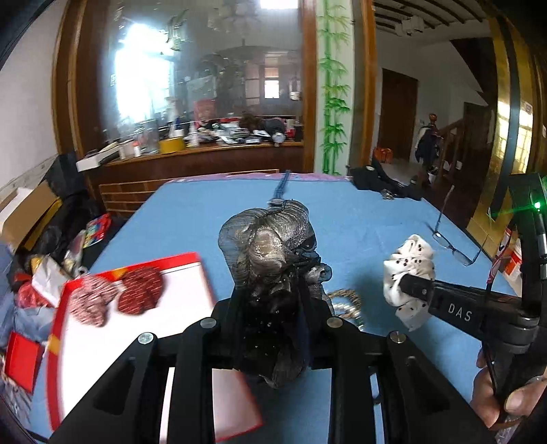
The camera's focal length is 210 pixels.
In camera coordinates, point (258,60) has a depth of 70.8 centimeters.
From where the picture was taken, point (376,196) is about 57.2 centimeters away.
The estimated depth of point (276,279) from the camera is 10.3 centimeters.
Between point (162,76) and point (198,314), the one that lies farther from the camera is point (162,76).
